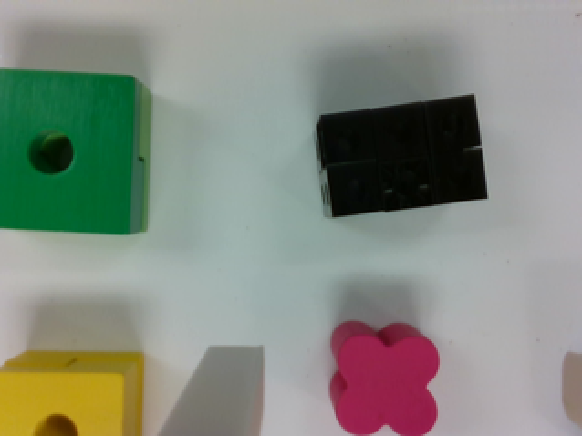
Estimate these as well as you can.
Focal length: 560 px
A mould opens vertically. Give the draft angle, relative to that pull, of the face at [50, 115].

89°

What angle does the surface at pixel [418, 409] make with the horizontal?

1°

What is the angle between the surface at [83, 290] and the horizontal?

0°

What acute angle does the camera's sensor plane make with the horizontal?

2°

